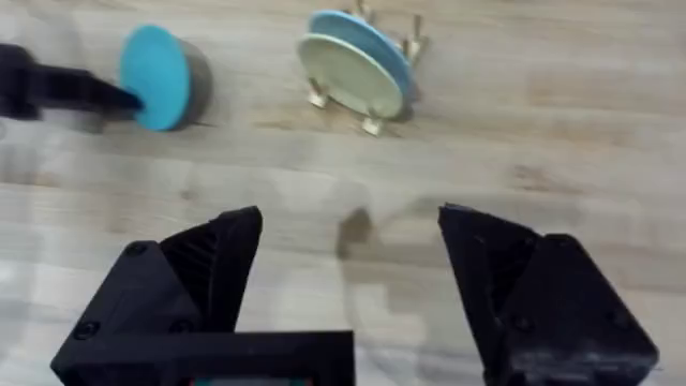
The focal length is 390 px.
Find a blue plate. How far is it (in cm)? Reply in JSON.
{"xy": [153, 64], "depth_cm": 44.6}
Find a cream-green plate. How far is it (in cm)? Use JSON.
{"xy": [358, 82], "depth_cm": 37.8}
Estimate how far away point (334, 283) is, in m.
0.43
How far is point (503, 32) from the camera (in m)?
0.44
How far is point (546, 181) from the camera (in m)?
0.42
